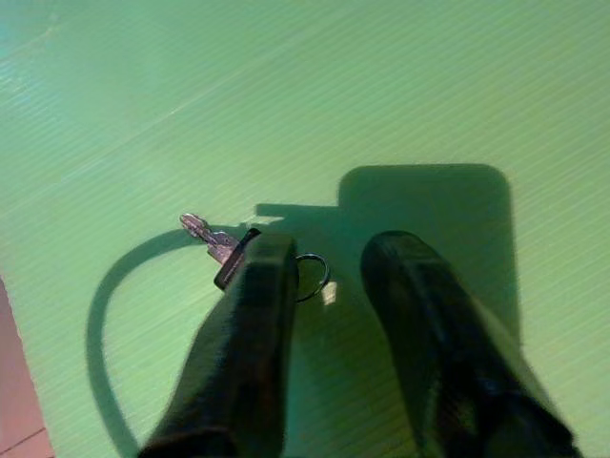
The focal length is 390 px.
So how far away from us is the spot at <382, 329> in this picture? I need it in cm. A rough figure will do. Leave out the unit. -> 10
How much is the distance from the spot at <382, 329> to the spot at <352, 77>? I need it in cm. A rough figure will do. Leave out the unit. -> 8
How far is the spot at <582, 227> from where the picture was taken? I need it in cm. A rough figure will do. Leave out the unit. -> 11
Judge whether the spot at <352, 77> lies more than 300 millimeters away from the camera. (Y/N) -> N
